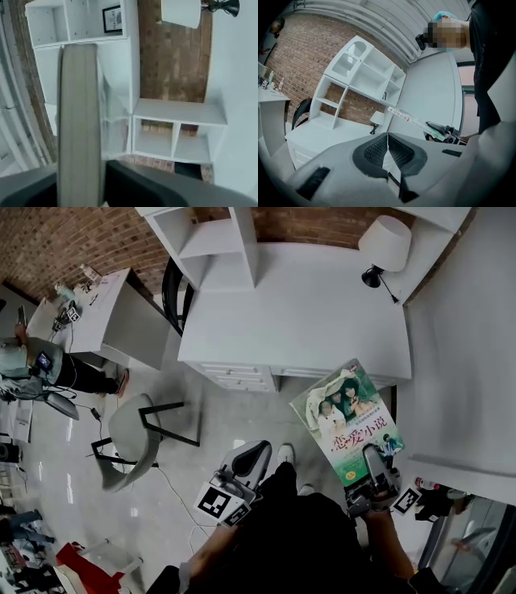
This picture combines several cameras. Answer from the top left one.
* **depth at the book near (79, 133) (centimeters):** 7.0
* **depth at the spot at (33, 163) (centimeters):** 154.1
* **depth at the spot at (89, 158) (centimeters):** 7.1
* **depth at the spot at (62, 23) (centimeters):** 86.5
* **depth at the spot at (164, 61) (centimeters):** 92.2
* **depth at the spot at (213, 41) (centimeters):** 73.6
